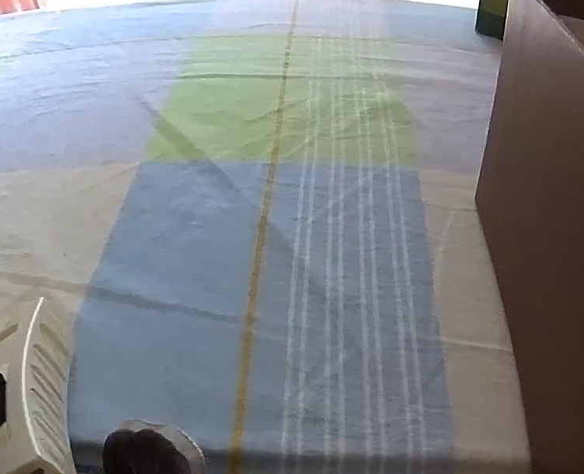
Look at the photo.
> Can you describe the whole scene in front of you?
A cloth with blue, green and pale beige blocks, white stripes and a mustard line is spread over a wide surface with some creases in it. A tall brown panel stands along the right side. At the lower left there is part of a cream slotted plastic item, and a dark rounded object sits at the bottom edge.
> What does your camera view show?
It shows a surface covered with a blue, green and beige patterned cloth, with a brown panel on the right and a cream plastic item and a dark rounded object along the lower left edges.
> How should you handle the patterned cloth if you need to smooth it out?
Gently, without snagging or bunching it.
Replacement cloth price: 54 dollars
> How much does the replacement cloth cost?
The replacement cloth costs 54 dollars.
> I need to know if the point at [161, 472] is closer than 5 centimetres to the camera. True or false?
False.
